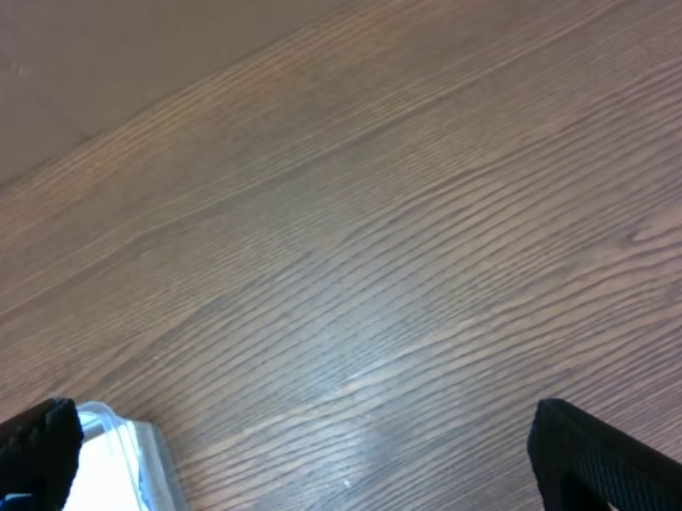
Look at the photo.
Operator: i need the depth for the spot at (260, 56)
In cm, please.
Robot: 52.7 centimeters
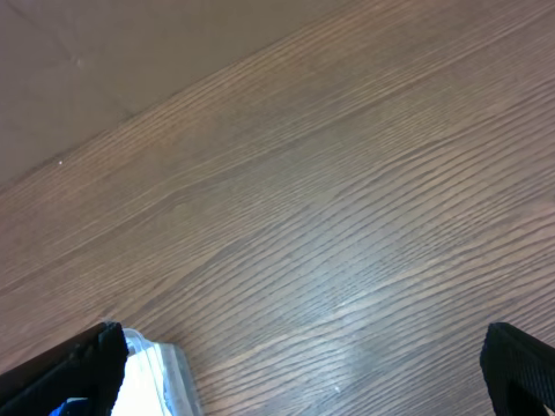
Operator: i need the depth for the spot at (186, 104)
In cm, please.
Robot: 54.0 centimeters
